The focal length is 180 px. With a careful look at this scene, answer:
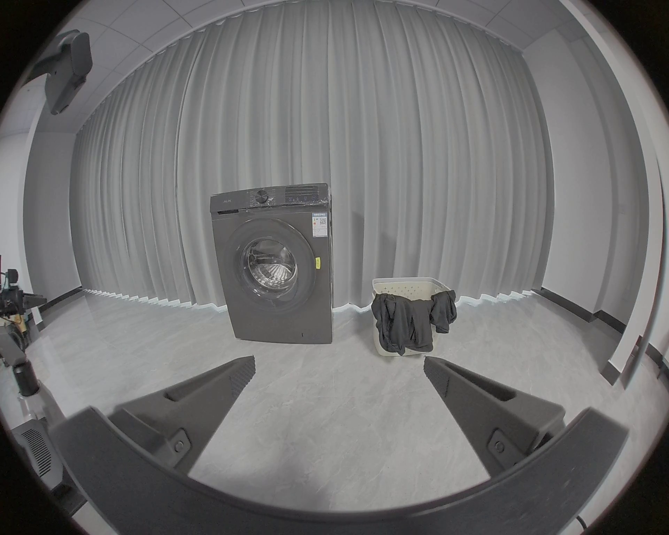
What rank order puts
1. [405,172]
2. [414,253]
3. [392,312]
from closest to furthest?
[392,312]
[405,172]
[414,253]

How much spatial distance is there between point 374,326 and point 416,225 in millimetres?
773

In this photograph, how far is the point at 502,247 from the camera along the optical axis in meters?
1.233

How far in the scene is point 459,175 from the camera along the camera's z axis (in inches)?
43.70

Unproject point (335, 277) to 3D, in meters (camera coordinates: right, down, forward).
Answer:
(0.001, 0.078, 1.315)

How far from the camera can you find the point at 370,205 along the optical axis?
118.6 cm

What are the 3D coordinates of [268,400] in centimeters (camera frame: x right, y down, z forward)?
(-27.9, 56.2, 63.0)

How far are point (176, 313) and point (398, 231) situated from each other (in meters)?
1.945

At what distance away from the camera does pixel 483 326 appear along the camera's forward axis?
101.9 cm

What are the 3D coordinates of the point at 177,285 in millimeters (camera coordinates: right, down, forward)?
(-1453, 167, 1344)

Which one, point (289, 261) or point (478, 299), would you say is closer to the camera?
point (289, 261)

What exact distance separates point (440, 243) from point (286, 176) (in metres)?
1.247

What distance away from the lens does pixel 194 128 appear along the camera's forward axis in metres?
0.999

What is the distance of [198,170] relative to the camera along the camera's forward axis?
106.6cm

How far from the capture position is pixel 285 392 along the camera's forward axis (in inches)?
26.67

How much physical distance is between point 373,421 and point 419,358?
0.441 metres

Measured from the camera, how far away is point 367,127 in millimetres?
1010

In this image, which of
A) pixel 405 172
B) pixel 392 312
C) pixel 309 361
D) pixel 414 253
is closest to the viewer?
pixel 392 312

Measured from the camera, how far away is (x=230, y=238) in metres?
0.798

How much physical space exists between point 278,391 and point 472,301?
1656 millimetres

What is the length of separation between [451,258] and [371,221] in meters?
0.716

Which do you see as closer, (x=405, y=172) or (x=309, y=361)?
(x=309, y=361)

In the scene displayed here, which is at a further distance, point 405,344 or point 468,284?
point 468,284
